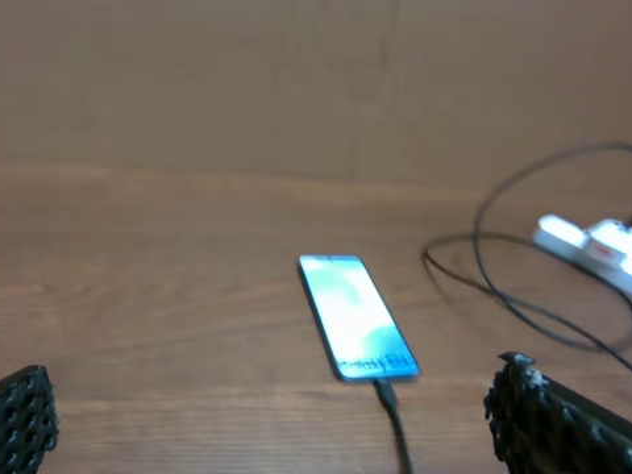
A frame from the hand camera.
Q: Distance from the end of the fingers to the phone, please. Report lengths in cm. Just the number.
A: 30.4
